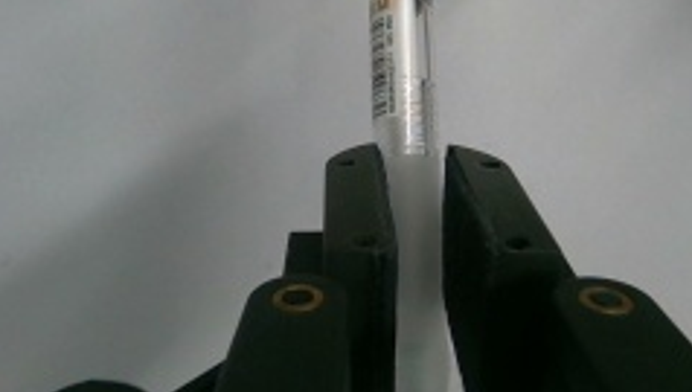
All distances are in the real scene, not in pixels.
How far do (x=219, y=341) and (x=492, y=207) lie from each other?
0.087 meters

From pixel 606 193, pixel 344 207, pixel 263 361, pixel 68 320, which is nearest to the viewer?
pixel 263 361

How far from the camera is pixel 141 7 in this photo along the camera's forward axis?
155mm

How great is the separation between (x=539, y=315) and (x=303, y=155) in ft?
0.311

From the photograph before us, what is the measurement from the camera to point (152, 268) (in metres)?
0.145

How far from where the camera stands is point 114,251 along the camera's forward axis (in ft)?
0.471

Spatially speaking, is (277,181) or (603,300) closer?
(603,300)

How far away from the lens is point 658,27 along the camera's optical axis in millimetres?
202

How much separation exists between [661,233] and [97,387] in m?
0.173

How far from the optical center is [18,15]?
146 millimetres

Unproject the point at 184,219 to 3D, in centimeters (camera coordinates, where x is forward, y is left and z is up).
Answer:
(14.9, 3.8, -0.5)

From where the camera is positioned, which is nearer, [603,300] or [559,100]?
[603,300]

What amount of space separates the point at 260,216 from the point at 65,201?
0.044 metres

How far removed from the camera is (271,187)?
0.513 feet

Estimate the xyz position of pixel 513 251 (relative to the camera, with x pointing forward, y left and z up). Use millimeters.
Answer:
(73, -19, -6)

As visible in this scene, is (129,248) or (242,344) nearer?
(242,344)

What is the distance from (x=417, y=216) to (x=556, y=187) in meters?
0.102

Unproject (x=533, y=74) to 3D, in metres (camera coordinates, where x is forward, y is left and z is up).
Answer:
(0.184, -0.056, 0.036)

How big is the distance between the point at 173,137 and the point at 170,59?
0.066 ft

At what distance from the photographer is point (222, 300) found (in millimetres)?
149

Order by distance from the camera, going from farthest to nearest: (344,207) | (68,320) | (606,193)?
(606,193), (68,320), (344,207)

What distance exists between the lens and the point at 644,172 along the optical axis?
190 millimetres

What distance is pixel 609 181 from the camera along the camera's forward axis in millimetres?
185
